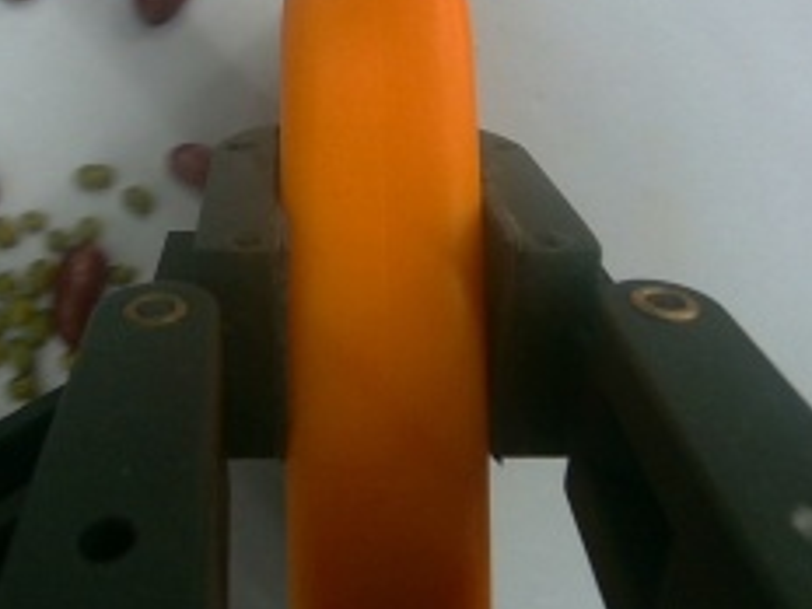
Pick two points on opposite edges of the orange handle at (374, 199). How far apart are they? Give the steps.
True size ≈ 1.8 cm
Endpoints: (285, 201), (477, 197)
Apparent size = sqrt((477 - 285)^2 + (201 - 197)^2) = 192 px
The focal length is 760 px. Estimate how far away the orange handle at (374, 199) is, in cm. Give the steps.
Distance from the camera = focal length * true size / apparent size = 760 * 1.8 / 192 = 7.1 cm
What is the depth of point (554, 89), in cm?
16.5
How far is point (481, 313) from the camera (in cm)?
7.4
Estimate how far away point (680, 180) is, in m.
0.18
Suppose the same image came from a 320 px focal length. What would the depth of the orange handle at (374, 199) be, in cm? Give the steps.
Distance from the camera = focal length * true size / apparent size = 320 * 1.8 / 192 = 3.0 cm
